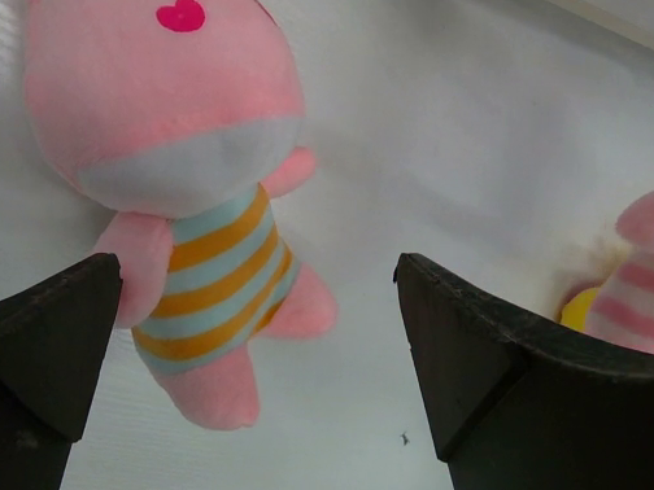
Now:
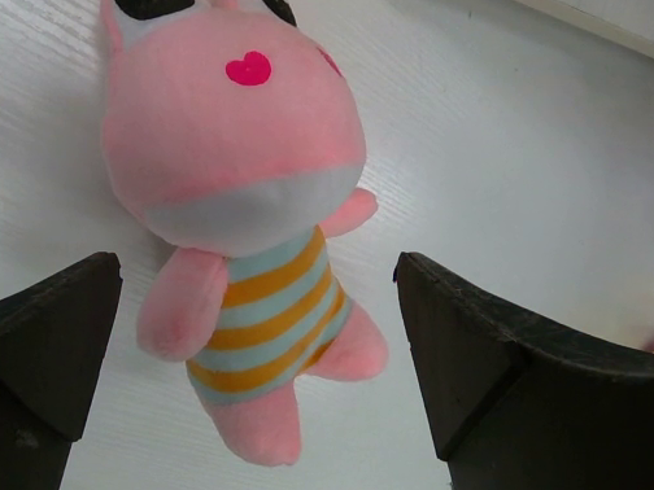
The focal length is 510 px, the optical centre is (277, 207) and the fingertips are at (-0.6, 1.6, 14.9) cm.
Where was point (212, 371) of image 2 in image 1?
[162, 340]
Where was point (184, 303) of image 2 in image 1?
[129, 270]
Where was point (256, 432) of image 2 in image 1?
[213, 397]
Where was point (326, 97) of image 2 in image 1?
[263, 45]
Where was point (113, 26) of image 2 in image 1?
out of view
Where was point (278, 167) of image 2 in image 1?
[219, 117]
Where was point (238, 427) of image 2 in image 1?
[193, 395]
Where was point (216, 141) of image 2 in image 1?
[151, 92]
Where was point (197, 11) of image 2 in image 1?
out of view
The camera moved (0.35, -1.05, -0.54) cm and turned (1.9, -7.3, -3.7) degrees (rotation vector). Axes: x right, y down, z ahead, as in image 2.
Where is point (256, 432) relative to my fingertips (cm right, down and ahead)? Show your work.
Match in image 1: (213, 397)
Lens distortion: small
With the camera's turn undone = (213, 397) rotated by (-1.9, 7.3, 3.7) degrees = (265, 412)
Shift in y = 412 - 432 = -20 px
Pixels from centre = 412 - 207 = 205 px
Depth = (focal length * move down - pixels from centre * move ahead) / shift = (510 * (-1.05) - 205 * (-0.54)) / (-20) = (-535.5 - (-110.7)) / (-20) = -424.8 / (-20) = 21.2 cm
Right of the camera = (x - centre x) * depth / focal length = (256 - 277) * 21.2 / 510 = -0.9 cm
Down from the camera = (y - centre y) * depth / focal length = (432 - 207) * 21.2 / 510 = 9.4 cm
Offset = (right, down, depth) - fingertips = (-0.9, 9.4, 21.2) - (-0.6, 1.6, 14.9) = (-0.3, 7.8, 6.3) cm
Would closing now pinch that exact spot? no
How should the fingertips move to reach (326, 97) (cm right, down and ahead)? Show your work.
Match in image 1: (263, 45)
Lens distortion: small
With the camera's turn undone = (263, 45) rotated by (-1.9, 7.3, 3.7) degrees = (338, 64)
Shift in y = 64 - 97 = -33 px
Pixels from centre = 64 - 207 = -143 px
Depth = (focal length * move down - pixels from centre * move ahead) / shift = (510 * (-1.05) - (-143) * (-0.54)) / (-33) = (-535.5 - 77.22) / (-33) = -612.72 / (-33) = 18.6 cm
Right of the camera = (x - centre x) * depth / focal length = (326 - 277) * 18.6 / 510 = 1.8 cm
Down from the camera = (y - centre y) * depth / focal length = (97 - 207) * 18.6 / 510 = -4.0 cm
Offset = (right, down, depth) - fingertips = (1.8, -4.0, 18.6) - (-0.6, 1.6, 14.9) = (2.4, -5.6, 3.7) cm
Would closing now pinch that exact spot? no
